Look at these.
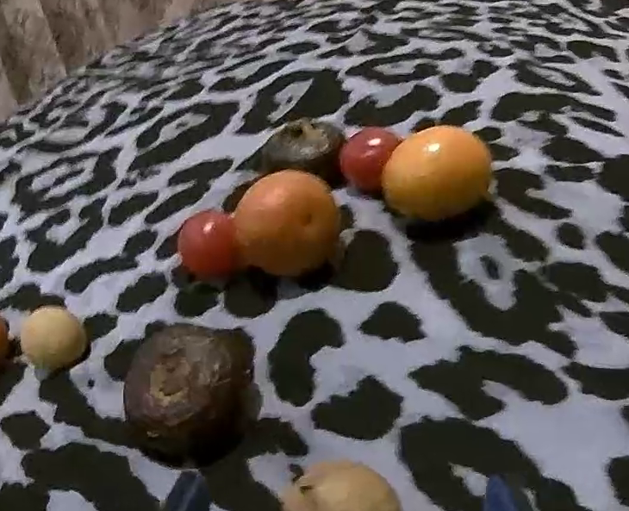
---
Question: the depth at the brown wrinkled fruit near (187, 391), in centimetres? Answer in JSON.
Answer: {"estimate_cm": 14.6}

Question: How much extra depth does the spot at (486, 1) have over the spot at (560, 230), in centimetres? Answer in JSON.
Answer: {"estimate_cm": 24.2}

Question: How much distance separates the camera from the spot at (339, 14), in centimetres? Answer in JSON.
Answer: {"estimate_cm": 45.5}

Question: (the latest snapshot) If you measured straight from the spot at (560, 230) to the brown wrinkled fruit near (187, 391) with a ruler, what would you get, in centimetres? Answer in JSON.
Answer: {"estimate_cm": 14.6}

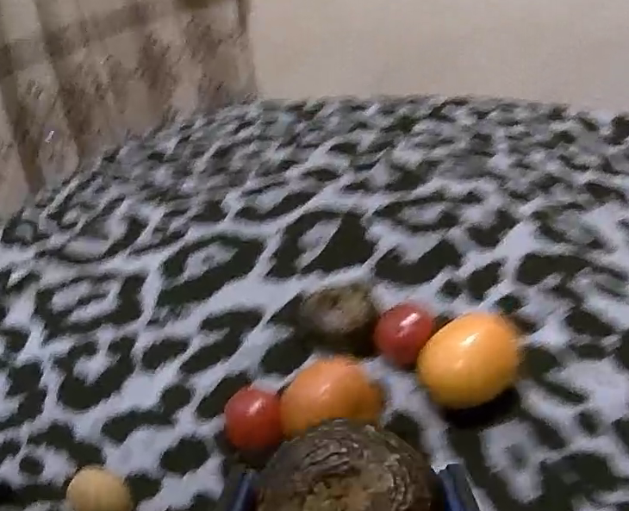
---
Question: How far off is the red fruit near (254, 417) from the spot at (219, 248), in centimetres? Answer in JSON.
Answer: {"estimate_cm": 16.5}

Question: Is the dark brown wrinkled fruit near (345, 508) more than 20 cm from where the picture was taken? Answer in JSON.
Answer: {"estimate": false}

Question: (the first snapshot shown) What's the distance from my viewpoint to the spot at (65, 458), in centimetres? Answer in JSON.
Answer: {"estimate_cm": 15.6}

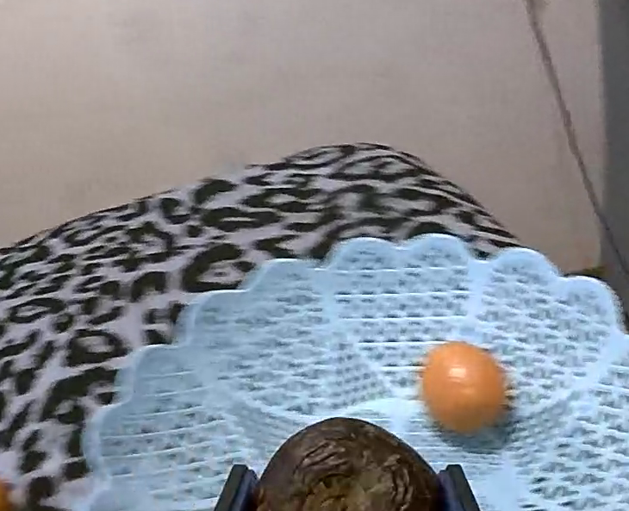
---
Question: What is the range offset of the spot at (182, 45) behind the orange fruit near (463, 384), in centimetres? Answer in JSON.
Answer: {"estimate_cm": 89.2}

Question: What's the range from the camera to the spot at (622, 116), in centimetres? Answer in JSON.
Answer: {"estimate_cm": 112.5}

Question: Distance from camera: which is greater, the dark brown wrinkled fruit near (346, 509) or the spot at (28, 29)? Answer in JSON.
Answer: {"estimate": "spot at (28, 29)"}

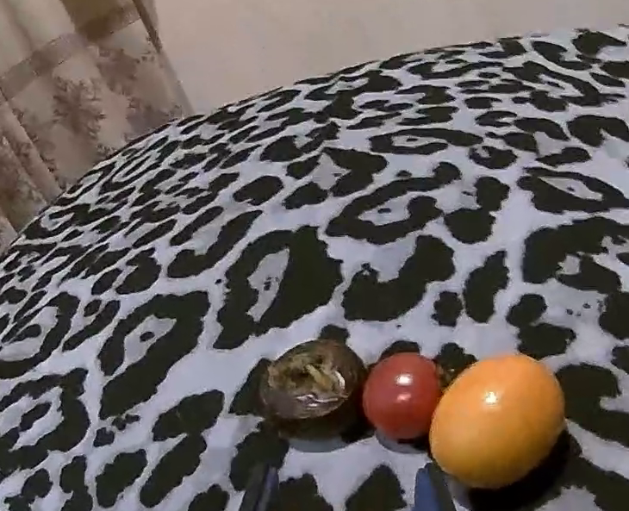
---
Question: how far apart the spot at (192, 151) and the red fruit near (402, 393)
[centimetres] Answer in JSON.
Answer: {"estimate_cm": 35.3}

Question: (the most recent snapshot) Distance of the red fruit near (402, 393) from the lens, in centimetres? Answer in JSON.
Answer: {"estimate_cm": 16.6}

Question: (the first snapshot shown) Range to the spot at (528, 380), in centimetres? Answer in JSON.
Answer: {"estimate_cm": 14.4}

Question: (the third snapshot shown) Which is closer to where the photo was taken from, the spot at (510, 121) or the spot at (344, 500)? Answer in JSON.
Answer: {"estimate": "spot at (344, 500)"}

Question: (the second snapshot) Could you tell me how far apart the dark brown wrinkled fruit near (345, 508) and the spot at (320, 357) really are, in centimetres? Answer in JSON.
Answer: {"estimate_cm": 15.7}

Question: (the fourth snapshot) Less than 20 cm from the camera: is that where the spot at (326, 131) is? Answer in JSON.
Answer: {"estimate": false}

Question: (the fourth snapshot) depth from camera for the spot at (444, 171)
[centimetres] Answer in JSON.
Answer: {"estimate_cm": 28.7}

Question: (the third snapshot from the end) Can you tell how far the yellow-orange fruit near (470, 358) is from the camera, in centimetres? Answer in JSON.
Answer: {"estimate_cm": 20.0}

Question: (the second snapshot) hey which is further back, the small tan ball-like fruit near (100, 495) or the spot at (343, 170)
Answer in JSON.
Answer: {"estimate": "spot at (343, 170)"}

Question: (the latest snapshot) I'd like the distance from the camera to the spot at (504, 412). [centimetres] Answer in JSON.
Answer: {"estimate_cm": 13.6}

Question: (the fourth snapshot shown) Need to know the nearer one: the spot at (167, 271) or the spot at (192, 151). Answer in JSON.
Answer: {"estimate": "spot at (167, 271)"}

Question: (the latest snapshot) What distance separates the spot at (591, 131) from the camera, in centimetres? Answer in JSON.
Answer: {"estimate_cm": 27.6}

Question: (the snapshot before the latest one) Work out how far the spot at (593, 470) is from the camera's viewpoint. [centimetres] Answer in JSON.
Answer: {"estimate_cm": 16.3}

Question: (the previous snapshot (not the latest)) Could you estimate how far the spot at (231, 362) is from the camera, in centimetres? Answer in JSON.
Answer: {"estimate_cm": 24.1}

